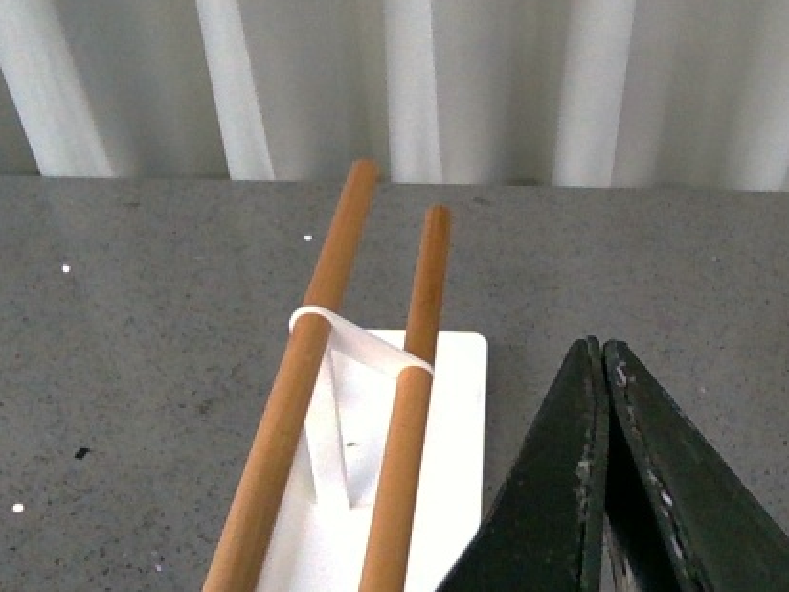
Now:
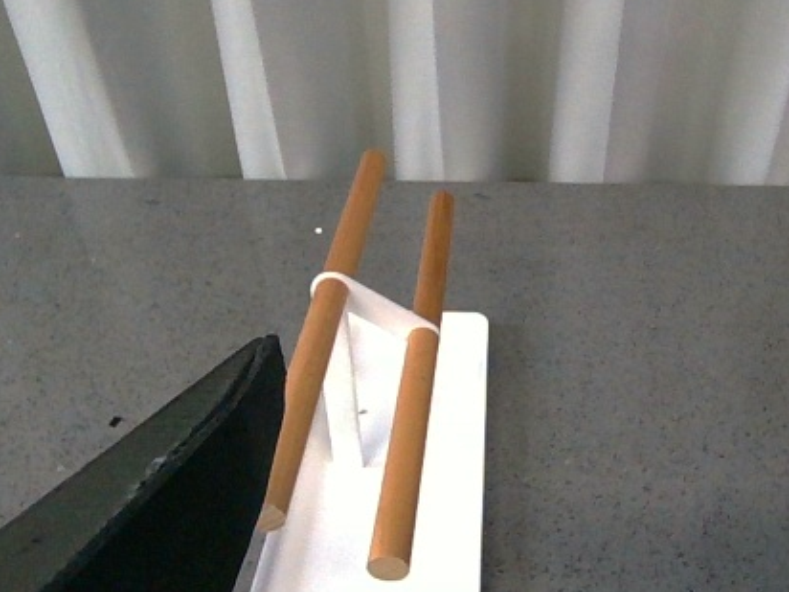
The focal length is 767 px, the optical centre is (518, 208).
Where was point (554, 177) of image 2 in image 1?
[559, 180]
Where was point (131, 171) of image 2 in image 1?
[110, 171]
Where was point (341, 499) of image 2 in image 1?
[325, 545]
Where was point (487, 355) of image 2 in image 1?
[486, 380]
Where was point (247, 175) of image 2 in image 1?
[234, 175]
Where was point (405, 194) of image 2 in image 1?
[400, 198]
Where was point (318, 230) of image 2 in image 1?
[308, 238]
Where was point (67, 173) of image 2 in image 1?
[43, 172]
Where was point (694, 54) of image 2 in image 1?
[709, 53]
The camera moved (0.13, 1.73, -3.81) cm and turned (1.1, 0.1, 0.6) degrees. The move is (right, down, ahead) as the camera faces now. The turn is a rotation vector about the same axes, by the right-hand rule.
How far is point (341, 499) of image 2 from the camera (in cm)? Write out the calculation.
Same point in image 1: (325, 545)
Lens distortion: small
Without the rotation = (325, 545) rotated by (-1.1, -0.1, -0.6) degrees = (326, 565)
Parallax in y = 565 - 499 = 66 px
Pixels from centre = 565 - 208 = 357 px
Depth = (focal length × move down - pixels from centre × move ahead) / parallax = (767 × 1.73 - 357 × (-3.81)) / 66 = (1326.91 - (-1360.17)) / 66 = 2687.08 / 66 = 40.7 cm
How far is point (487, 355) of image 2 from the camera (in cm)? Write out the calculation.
Same point in image 1: (486, 380)
Lens distortion: small
Without the rotation = (486, 380) rotated by (-1.1, -0.1, -0.6) degrees = (486, 396)
Parallax in y = 396 - 355 = 41 px
Pixels from centre = 396 - 208 = 188 px
Depth = (focal length × move down - pixels from centre × move ahead) / parallax = (767 × 1.73 - 188 × (-3.81)) / 41 = (1326.91 - (-716.28)) / 41 = 2043.19 / 41 = 49.8 cm
